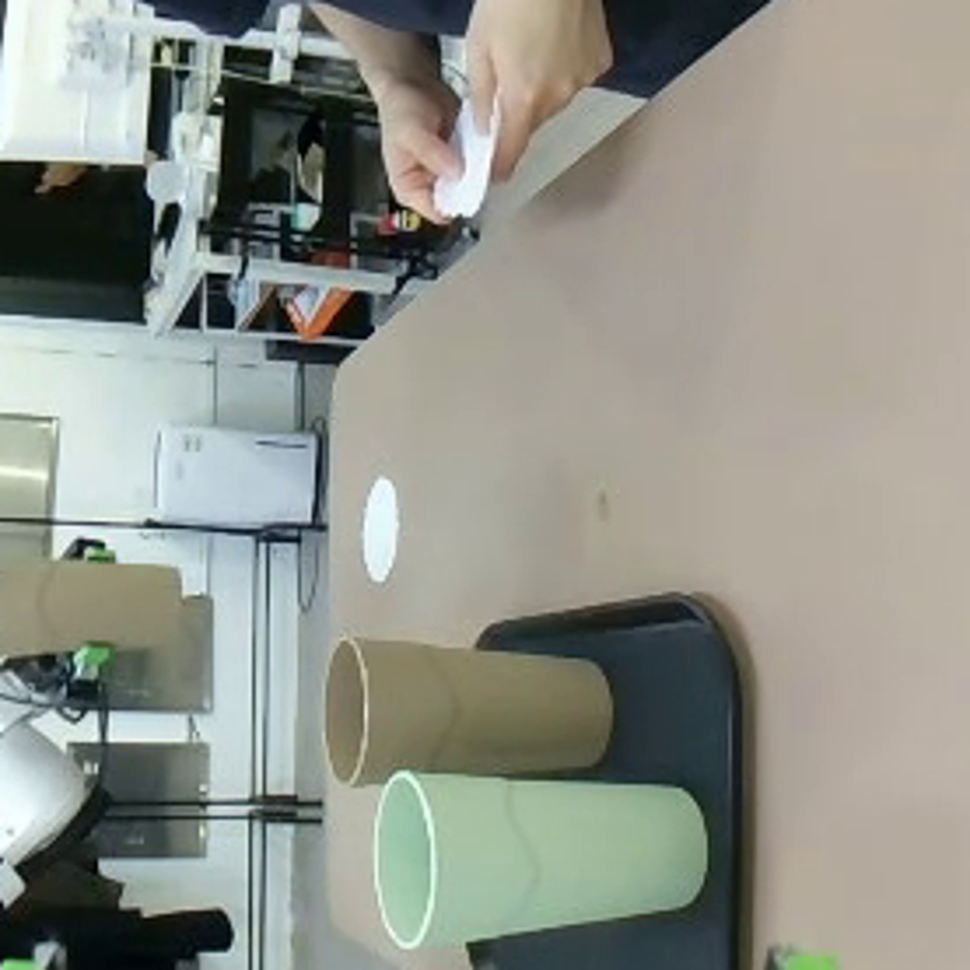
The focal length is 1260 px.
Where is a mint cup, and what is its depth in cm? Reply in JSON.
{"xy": [485, 856], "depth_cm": 58.2}
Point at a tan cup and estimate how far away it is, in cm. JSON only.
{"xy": [404, 705], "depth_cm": 68.2}
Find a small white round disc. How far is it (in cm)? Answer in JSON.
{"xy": [383, 513], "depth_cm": 115.7}
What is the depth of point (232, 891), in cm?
460.8
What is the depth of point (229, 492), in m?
4.572
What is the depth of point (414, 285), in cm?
350.6
